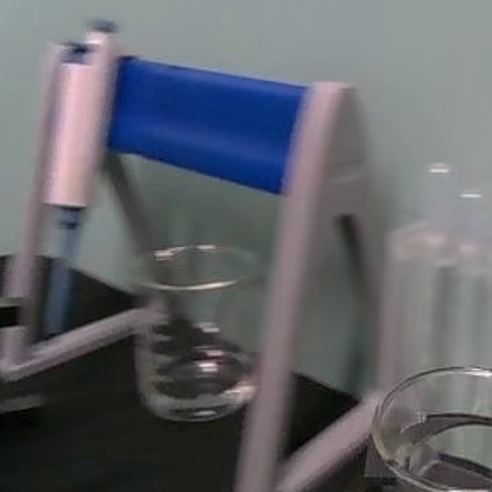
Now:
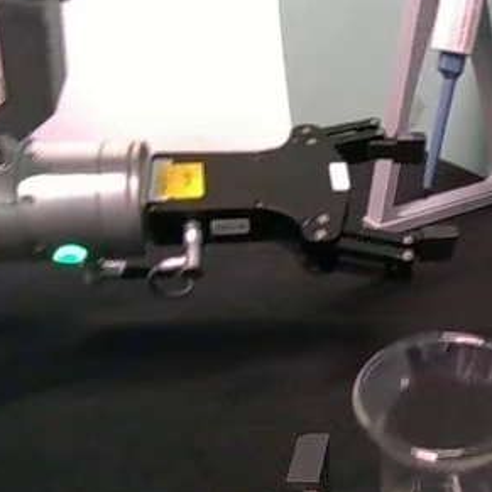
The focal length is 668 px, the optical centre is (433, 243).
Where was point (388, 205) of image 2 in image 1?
[23, 345]
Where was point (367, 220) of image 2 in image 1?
[1, 364]
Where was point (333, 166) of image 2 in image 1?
out of view
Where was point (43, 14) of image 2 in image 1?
out of view
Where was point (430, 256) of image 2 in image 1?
[10, 426]
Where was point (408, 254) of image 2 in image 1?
out of view
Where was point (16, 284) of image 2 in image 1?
out of view
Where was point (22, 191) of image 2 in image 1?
out of view
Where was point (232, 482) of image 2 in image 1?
out of view
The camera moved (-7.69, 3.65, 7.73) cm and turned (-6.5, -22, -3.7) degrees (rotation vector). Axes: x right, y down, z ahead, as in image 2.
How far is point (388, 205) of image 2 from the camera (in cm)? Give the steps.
Same point in image 1: (23, 345)
Lens distortion: too large to triangulate
Estimated depth: about 56.6 cm
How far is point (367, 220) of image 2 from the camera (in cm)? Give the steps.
Same point in image 1: (1, 364)
Lens distortion: too large to triangulate
Estimated depth: about 58.0 cm
